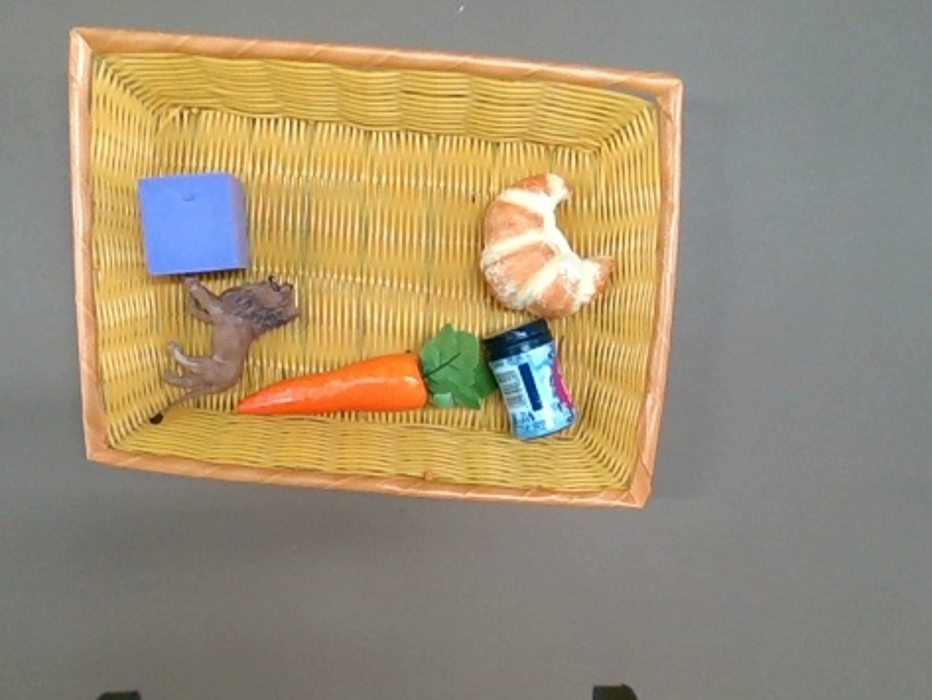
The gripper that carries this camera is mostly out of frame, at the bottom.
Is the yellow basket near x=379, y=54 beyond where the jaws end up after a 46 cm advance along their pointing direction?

nope

